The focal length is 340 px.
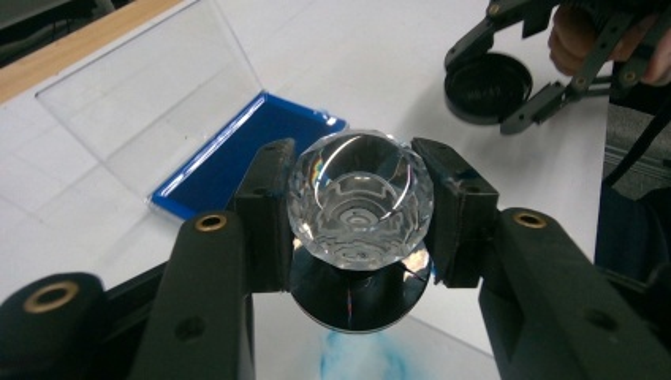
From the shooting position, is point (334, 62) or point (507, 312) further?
point (334, 62)

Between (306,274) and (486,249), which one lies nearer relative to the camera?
(486,249)

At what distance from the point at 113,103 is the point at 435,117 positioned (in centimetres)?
24.9

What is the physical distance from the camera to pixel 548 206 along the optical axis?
0.812 ft

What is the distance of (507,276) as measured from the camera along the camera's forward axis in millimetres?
73

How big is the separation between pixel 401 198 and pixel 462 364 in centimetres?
14.1

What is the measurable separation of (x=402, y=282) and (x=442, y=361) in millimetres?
108

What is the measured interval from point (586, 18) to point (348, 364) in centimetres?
26.1

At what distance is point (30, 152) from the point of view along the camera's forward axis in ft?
0.924

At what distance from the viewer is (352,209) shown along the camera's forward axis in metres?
0.093

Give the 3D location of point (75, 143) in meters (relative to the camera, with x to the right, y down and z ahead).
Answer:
(-0.220, -0.040, 0.288)

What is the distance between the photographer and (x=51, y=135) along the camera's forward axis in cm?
29.4

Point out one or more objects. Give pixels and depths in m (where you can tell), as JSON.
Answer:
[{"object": "clear faceted crystal stamp", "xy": [360, 190]}, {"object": "cap", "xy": [486, 83], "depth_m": 0.224}]

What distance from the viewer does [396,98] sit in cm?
32.1

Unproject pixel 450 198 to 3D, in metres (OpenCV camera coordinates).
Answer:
(0.028, 0.002, 0.083)

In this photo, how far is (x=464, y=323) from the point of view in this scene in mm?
198

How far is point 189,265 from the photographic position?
0.064 metres

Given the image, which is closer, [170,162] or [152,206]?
[152,206]
